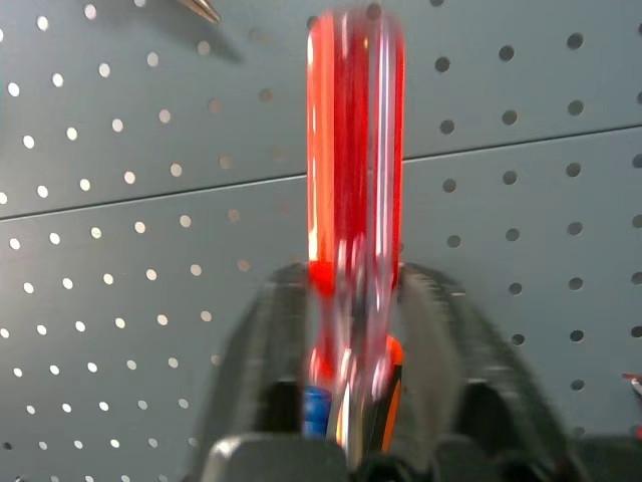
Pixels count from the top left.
The picture puts the surface at (x=206, y=281) at a depth of 210mm.
The distance between the camera and the surface at (x=636, y=177) comes out to 174mm.
Looking at the surface at (x=167, y=391) and the surface at (x=629, y=260), what sits nearer the lens is the surface at (x=629, y=260).
The distance separating the surface at (x=636, y=177) and the surface at (x=206, y=281) is roughly 210mm.
In this image, the depth of the surface at (x=106, y=79) is roughly 199mm.
In the real scene, the surface at (x=167, y=391) and the surface at (x=188, y=373) are separated by 18mm, point to point.
The picture puts the surface at (x=216, y=98) at a depth of 192mm.
The depth of the surface at (x=188, y=373) is 220mm.
